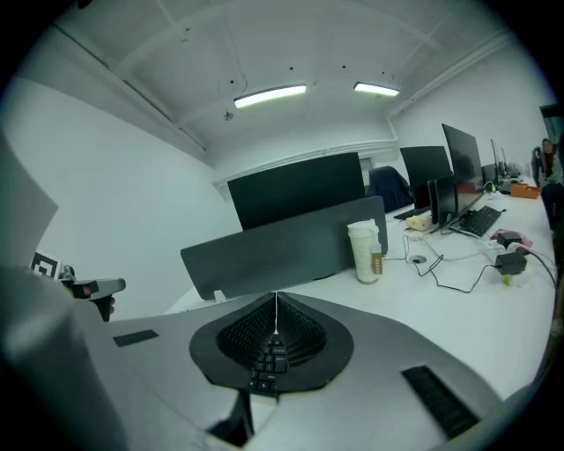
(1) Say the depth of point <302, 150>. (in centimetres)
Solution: I'd say 299.7 centimetres.
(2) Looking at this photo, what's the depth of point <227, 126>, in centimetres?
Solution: That's 264.1 centimetres.
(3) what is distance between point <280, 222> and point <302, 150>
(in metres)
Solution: I get 3.212 metres.
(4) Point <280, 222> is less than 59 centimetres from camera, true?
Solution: Yes
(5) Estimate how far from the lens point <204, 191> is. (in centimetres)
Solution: Estimated at 236.6 centimetres.
